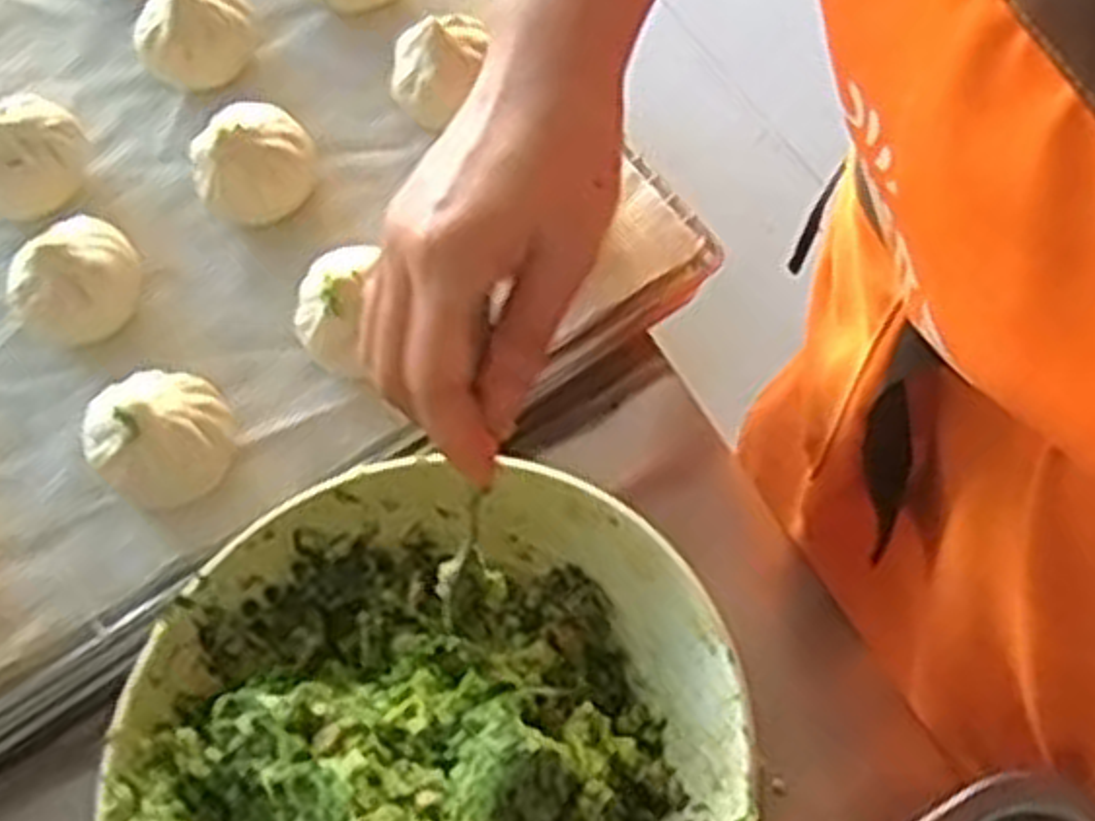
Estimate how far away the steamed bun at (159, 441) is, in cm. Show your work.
Edges: (80, 438), (238, 438)
Actual span ≈ 6.4 cm
Span in the image = 238 - 80 = 158 px
Focal length ≈ 1340 px
Depth = focal length × actual span / span in the image = 1340 × 6.4 / 158 = 54.3 cm
